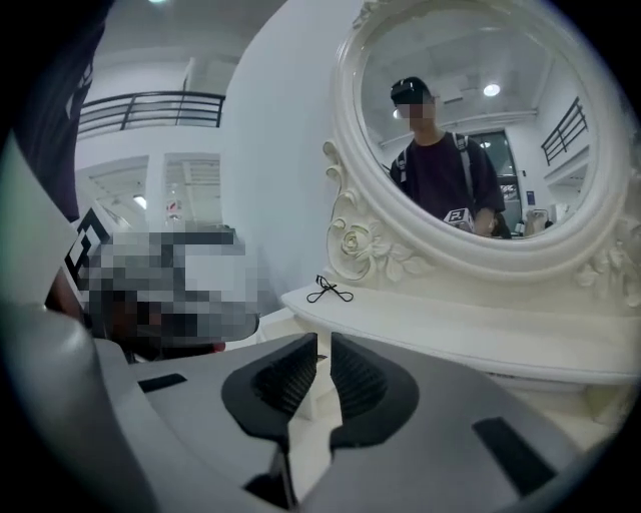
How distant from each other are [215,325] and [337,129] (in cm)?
37.7

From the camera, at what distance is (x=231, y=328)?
0.101 m

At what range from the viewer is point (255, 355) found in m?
0.068

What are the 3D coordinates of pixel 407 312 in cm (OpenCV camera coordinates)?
(12.0, 7.8, 20.0)

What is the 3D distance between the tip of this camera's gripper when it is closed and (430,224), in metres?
0.203

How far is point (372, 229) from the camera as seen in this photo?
10.61 inches

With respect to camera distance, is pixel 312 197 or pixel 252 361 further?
pixel 312 197

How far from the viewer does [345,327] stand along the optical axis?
0.187 metres

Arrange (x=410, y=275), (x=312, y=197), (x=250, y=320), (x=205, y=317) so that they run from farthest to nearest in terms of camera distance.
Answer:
(x=312, y=197), (x=410, y=275), (x=250, y=320), (x=205, y=317)

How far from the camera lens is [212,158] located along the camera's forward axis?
1.633 meters

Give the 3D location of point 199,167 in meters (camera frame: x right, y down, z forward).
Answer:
(-1.947, -1.423, 1.742)

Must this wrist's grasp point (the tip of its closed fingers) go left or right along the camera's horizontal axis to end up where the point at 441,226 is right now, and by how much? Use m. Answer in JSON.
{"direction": "right", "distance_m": 0.168}

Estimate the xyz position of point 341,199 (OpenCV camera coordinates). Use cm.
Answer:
(3.3, -12.4, 30.3)

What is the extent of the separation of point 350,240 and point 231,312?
0.235 metres

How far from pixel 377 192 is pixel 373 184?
16 mm

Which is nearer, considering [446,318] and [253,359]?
[253,359]

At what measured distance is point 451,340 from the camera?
0.122 metres

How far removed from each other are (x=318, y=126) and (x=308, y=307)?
0.454m

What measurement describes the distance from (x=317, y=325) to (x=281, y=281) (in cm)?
47.9

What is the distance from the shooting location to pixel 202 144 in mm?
1394

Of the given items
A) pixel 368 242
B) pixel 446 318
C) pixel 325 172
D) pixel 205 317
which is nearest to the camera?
pixel 205 317

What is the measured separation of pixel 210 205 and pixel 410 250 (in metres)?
3.357

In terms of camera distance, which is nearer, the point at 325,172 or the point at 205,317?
the point at 205,317

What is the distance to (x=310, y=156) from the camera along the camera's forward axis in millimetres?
387

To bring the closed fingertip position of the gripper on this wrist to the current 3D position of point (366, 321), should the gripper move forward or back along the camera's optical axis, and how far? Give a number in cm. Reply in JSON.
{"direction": "forward", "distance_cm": 8.6}

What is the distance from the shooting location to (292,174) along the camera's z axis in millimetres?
466

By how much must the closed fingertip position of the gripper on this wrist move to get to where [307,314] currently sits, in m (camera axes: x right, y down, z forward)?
(-0.020, 0.035, 0.127)
